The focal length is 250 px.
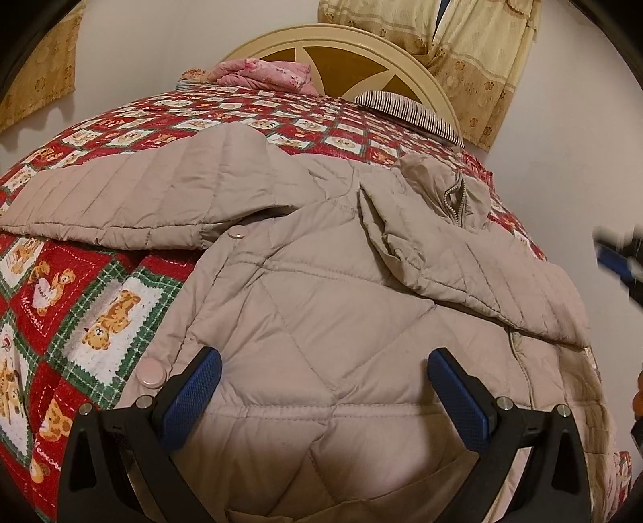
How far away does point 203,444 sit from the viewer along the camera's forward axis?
7.9 cm

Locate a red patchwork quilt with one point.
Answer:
(80, 290)

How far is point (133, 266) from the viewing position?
149mm

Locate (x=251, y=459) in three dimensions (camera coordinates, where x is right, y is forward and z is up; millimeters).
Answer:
(-30, 80, -72)

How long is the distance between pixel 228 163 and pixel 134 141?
0.901 feet

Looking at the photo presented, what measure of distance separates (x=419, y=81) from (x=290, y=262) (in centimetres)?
165.2

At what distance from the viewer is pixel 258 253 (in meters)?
0.154

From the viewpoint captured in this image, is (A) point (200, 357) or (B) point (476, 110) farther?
(B) point (476, 110)

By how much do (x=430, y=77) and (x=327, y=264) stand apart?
166.9 centimetres

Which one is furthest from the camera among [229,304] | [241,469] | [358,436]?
[229,304]

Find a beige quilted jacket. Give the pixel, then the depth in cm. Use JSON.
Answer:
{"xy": [322, 306], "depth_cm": 14.2}

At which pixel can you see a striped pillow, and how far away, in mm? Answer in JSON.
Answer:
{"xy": [410, 111], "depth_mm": 1032}

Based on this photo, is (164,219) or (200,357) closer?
(200,357)

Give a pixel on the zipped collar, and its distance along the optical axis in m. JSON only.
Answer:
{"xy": [454, 189], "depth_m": 0.305}

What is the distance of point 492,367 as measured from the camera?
14.5cm

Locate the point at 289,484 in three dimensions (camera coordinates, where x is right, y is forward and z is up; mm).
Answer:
(-15, 78, -84)

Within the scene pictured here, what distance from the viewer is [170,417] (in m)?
0.062

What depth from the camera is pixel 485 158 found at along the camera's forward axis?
4.566ft

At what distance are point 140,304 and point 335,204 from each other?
176mm

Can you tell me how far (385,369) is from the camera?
124mm

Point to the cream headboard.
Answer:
(338, 40)

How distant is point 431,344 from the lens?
14.5cm
